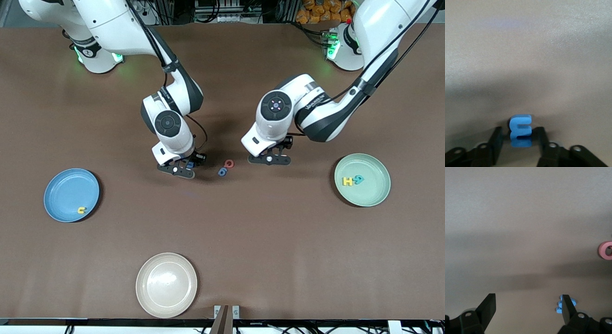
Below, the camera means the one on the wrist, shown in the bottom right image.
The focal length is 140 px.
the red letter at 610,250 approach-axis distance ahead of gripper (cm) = 7.7
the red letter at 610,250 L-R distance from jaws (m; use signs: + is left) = -0.139
